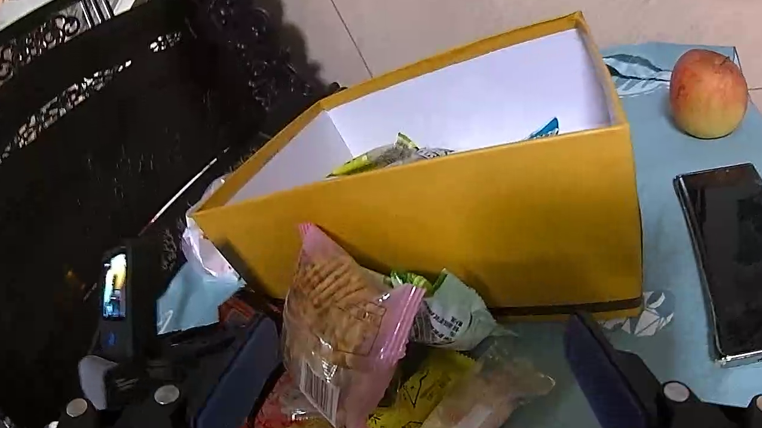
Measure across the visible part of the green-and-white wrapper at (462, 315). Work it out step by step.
True span ≈ 3.2 cm
Opposite edges: (448, 348), (474, 290)
Apparent span = sqrt((474 - 448)^2 + (348 - 290)^2) = 64 px
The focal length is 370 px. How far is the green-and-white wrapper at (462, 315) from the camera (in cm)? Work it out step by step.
Distance from the camera = focal length * true span / apparent span = 370 * 3.2 / 64 = 18.5 cm
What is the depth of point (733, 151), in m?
0.224
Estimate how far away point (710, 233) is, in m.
0.178
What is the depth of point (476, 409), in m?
0.156
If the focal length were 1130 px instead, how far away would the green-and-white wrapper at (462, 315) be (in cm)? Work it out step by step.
Distance from the camera = focal length * true span / apparent span = 1130 * 3.2 / 64 = 56.5 cm
